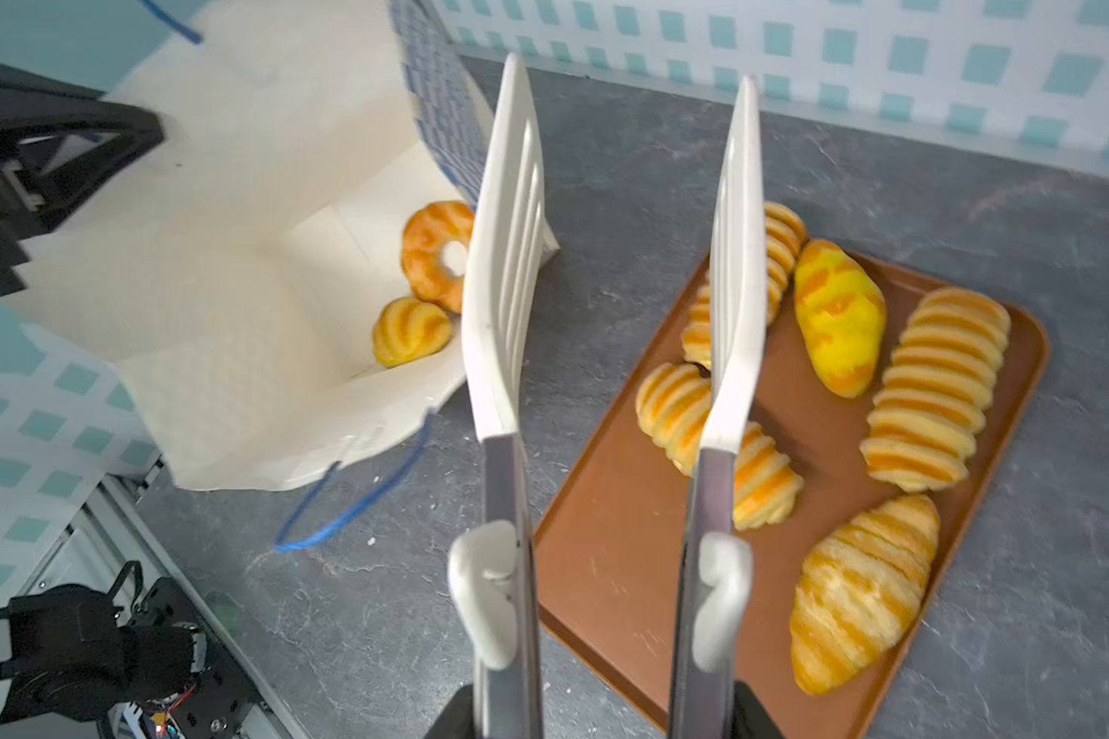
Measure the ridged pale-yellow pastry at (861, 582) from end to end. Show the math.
Real size ≈ 11.8 cm
Endpoints: (833, 688), (883, 504)
Apparent size = sqrt((883 - 833)^2 + (688 - 504)^2) = 191 px
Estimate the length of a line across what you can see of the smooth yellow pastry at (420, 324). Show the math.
Real size ≈ 7.4 cm
Endpoints: (373, 341), (446, 315)
Apparent size = sqrt((446 - 373)^2 + (341 - 315)^2) = 77 px
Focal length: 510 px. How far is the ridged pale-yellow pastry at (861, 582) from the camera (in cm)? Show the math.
Depth = focal length * real size / apparent size = 510 * 11.8 / 191 = 31.5 cm
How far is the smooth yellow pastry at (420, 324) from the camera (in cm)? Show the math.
Depth = focal length * real size / apparent size = 510 * 7.4 / 77 = 49.0 cm
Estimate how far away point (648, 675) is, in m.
0.381
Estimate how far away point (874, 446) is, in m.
0.358
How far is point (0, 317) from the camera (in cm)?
53.1
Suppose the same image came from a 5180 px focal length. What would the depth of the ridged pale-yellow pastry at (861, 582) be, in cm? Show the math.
Depth = focal length * real size / apparent size = 5180 * 11.8 / 191 = 320.0 cm
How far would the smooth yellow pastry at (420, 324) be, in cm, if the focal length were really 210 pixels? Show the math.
Depth = focal length * real size / apparent size = 210 * 7.4 / 77 = 20.2 cm
